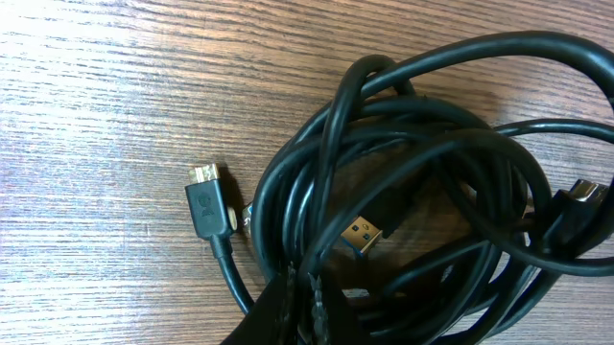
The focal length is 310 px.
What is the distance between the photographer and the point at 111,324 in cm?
12.6

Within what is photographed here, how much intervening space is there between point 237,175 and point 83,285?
7.4 cm

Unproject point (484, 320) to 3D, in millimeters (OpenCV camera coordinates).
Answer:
(71, 59, 124)

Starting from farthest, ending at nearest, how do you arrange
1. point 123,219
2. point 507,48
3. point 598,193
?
point 123,219 > point 598,193 > point 507,48

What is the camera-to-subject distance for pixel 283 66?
11.9 cm

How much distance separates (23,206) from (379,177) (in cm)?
12.6

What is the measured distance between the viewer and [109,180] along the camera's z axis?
115mm

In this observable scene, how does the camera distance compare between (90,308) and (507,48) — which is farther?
(90,308)

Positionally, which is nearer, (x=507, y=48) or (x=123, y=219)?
(x=507, y=48)

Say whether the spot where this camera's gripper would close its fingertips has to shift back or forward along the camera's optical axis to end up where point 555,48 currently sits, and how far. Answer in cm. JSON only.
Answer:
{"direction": "back", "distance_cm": 2.2}

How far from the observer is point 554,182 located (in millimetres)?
155

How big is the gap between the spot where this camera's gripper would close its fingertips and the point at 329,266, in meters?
0.047

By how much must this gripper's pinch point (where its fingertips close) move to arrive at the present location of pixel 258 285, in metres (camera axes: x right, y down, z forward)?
(-0.020, 0.015, 0.040)

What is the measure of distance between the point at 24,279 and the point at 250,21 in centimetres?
12.9

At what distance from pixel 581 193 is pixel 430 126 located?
5.3 cm

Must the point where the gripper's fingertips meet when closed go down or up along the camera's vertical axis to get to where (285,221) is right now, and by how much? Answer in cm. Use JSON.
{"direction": "up", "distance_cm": 1.7}

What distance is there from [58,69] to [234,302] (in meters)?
0.110

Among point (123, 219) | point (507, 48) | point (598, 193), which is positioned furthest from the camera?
point (123, 219)

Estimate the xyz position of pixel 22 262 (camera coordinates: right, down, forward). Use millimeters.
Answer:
(-106, 33, 115)

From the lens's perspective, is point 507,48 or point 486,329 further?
point 486,329

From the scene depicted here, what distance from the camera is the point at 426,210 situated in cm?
14.3

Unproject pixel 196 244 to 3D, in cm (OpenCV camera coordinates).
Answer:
(-4.5, 2.9, 12.6)

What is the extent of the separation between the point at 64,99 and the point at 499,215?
0.160m

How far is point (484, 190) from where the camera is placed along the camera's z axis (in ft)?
0.370

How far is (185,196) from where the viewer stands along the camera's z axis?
0.122m

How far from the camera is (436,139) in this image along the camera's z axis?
0.300 ft

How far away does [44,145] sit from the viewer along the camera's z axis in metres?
0.109
